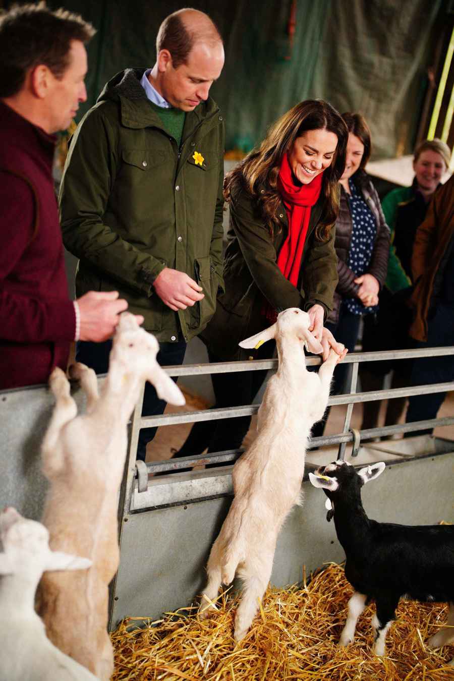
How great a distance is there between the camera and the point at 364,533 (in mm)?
2162

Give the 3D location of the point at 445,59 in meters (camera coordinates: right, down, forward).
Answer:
(1.86, -2.39, 5.73)

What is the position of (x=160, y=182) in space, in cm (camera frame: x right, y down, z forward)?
(-20, -48, 205)

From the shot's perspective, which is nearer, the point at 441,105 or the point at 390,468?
the point at 390,468

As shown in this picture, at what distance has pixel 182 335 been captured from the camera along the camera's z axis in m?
2.22

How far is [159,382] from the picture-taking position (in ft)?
4.94

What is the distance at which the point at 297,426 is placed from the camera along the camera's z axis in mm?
2033

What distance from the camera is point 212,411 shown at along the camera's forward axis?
2027mm

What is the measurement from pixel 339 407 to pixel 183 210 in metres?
3.29

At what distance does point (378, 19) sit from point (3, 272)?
15.4ft

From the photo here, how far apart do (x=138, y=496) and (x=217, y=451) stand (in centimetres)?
44

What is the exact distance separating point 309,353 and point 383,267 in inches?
30.9

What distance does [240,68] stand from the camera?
15.7ft

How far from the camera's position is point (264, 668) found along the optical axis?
204 cm

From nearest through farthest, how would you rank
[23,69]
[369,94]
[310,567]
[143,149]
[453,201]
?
[23,69], [143,149], [310,567], [453,201], [369,94]

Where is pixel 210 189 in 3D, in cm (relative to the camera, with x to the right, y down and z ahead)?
(-6, -50, 223)

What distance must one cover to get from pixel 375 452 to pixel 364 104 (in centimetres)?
341

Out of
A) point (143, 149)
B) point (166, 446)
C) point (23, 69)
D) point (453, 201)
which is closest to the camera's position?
point (23, 69)

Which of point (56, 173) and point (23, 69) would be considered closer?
point (23, 69)

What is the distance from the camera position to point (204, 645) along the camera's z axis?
206cm

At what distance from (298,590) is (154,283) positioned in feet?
4.27

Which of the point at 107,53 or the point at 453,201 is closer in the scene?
the point at 453,201

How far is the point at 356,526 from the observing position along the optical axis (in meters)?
2.16
